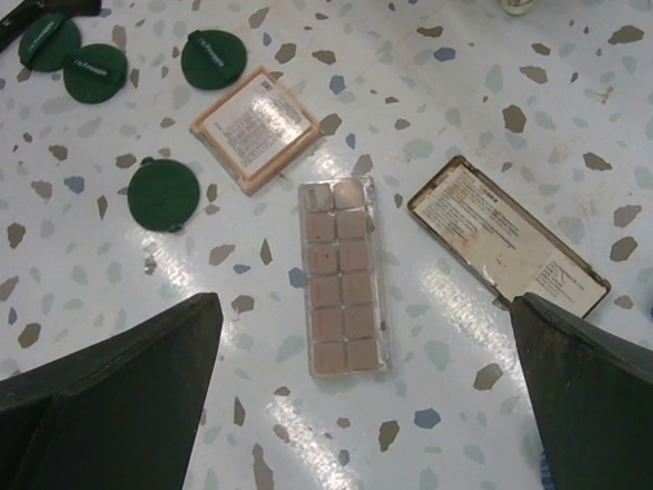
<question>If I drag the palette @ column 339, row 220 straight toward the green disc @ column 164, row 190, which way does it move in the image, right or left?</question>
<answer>Left.</answer>
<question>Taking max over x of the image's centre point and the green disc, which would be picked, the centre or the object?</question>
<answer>The centre.</answer>
